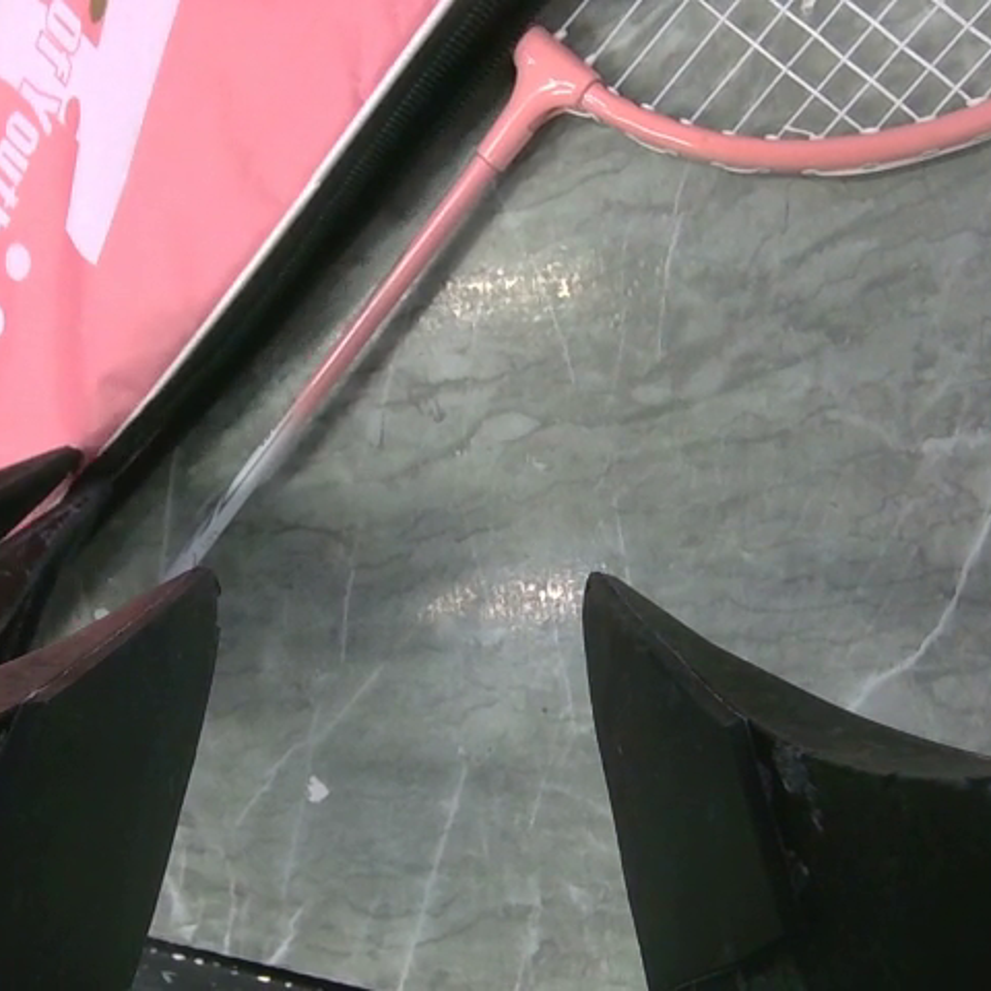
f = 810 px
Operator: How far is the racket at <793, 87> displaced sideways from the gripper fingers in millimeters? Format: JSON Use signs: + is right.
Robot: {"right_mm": 88}
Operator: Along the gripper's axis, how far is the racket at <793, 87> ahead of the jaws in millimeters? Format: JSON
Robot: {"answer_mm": 108}
